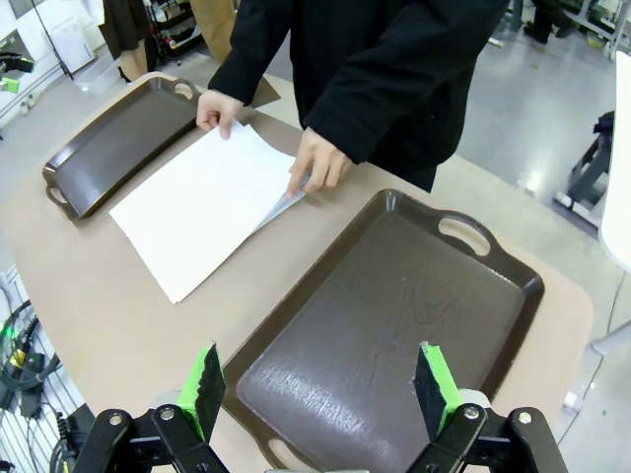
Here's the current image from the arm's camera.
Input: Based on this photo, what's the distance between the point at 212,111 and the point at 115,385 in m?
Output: 0.507
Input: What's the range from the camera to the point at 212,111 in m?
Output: 0.628
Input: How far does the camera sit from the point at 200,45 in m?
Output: 2.681
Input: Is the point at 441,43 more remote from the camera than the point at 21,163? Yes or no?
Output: no
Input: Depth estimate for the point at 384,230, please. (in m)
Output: 0.519
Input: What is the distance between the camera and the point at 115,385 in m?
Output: 0.428
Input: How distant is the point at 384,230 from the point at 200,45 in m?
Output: 2.999
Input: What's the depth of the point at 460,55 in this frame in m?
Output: 0.426
